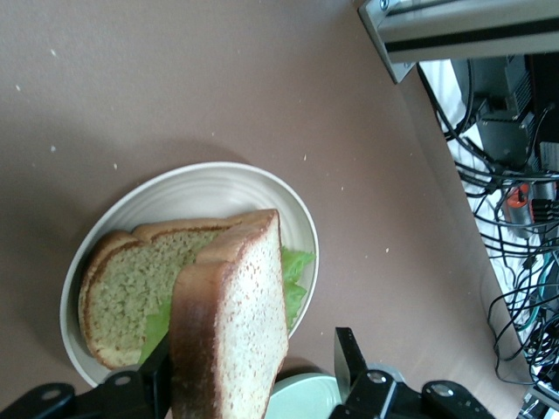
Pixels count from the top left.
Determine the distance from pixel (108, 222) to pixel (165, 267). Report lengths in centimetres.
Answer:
4.7cm.
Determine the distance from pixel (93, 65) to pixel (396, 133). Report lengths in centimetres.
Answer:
28.6cm.
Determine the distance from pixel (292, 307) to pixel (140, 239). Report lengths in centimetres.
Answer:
15.0cm.
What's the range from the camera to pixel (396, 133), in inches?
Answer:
14.3in.
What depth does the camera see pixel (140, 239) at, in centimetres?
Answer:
22.0cm.
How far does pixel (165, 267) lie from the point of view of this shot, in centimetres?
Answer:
23.1cm.
